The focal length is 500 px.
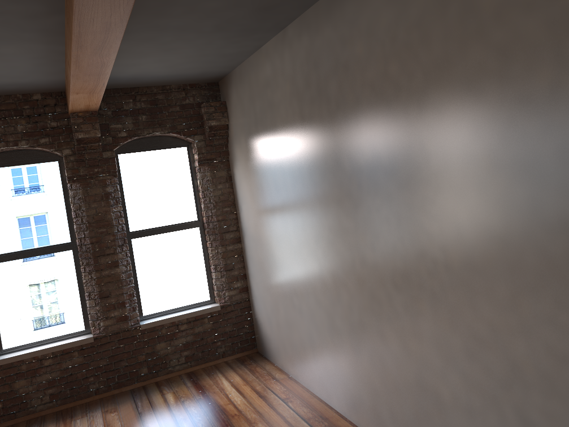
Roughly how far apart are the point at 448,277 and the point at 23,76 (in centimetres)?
408

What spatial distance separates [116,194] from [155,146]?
0.75 meters

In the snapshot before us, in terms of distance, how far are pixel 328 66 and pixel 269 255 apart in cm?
239

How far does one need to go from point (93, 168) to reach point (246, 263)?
6.93 ft

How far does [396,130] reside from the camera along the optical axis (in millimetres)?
3086

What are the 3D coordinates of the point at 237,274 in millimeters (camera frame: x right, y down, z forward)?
(-590, 749, 6260)

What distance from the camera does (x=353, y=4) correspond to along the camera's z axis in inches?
129

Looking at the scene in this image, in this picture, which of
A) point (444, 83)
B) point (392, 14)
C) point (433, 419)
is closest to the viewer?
point (444, 83)

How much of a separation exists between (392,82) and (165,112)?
11.5 feet

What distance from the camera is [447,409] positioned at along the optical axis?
310cm

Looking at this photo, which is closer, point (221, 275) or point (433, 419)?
point (433, 419)

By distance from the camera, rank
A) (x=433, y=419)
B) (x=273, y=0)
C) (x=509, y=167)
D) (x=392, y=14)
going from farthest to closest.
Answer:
(x=273, y=0), (x=433, y=419), (x=392, y=14), (x=509, y=167)

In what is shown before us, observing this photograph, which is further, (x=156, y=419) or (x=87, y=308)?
(x=87, y=308)

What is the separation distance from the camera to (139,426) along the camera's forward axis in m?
4.82

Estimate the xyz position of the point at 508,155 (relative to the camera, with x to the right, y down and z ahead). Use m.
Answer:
(1.06, -0.27, 2.35)

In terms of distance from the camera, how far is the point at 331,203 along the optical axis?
13.1ft

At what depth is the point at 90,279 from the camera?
18.4 ft

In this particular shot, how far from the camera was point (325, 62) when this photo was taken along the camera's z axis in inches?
146

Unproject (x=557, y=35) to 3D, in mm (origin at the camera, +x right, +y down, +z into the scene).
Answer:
(1119, -730, 2020)

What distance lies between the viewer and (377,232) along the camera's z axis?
348 cm

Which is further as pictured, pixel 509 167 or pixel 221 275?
pixel 221 275

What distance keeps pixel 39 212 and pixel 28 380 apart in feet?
5.84

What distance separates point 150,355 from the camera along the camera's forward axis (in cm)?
586
